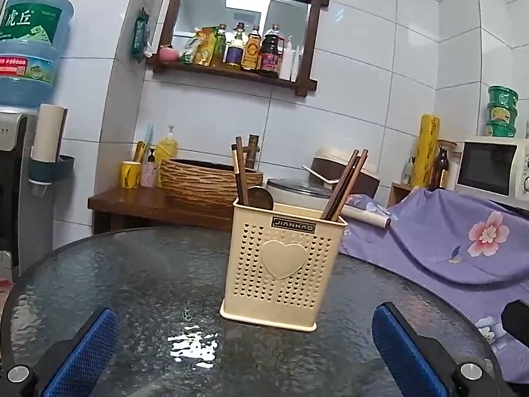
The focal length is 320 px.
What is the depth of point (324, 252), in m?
0.380
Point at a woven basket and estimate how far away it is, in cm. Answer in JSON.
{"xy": [206, 178], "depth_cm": 100.4}
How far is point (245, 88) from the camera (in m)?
1.363
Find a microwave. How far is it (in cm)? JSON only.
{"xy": [500, 170], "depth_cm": 86.3}
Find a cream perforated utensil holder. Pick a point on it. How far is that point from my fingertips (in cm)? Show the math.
Where the fingertips would meet: at (245, 298), depth ≈ 13.1 cm
Cream perforated utensil holder: at (281, 266), depth ≈ 38.8 cm
Ahead = object depth - fingertip depth = 38.8 - 13.1 = 25.7 cm
Right of the fingertips ≈ 4.3 cm
Down from the fingertips ≈ 2.8 cm
Distance = sqrt(ahead^2 + right^2 + down^2) = sqrt(25.7^2 + 4.3^2 + 2.8^2) = 26.2 cm
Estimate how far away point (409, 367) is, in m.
0.081
